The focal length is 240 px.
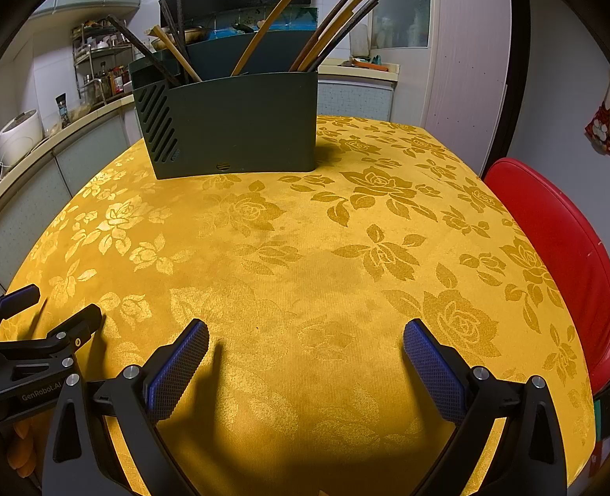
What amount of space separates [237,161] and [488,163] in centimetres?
91.8

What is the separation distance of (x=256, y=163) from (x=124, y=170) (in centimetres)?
25.5

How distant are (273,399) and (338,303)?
69 millimetres

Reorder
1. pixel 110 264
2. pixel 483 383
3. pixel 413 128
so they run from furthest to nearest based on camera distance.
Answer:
1. pixel 413 128
2. pixel 110 264
3. pixel 483 383

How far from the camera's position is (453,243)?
7.31 inches

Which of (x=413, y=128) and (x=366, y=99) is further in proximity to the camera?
(x=366, y=99)

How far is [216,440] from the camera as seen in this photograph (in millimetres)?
84

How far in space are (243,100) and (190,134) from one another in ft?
0.243

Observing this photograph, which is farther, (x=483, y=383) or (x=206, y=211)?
(x=206, y=211)

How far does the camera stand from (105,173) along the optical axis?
30.9 centimetres

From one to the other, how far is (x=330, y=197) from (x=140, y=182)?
0.834 feet

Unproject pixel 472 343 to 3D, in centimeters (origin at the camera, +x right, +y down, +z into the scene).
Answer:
(10.7, 6.0, 11.9)

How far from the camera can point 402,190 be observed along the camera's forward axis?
0.243 meters

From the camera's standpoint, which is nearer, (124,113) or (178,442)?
(178,442)

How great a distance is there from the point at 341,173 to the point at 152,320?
23.5 centimetres

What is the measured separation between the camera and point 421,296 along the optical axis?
0.147m

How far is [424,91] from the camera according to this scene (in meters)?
0.562

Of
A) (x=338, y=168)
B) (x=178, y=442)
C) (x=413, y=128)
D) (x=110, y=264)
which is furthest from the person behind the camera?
(x=413, y=128)

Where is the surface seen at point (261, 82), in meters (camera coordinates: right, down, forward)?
(-0.041, -0.159, 0.190)

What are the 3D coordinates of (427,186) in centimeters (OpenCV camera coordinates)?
(14.5, -7.4, 25.4)

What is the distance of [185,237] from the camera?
7.32 inches

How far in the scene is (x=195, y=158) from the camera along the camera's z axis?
251mm

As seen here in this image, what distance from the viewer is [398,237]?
0.620 feet
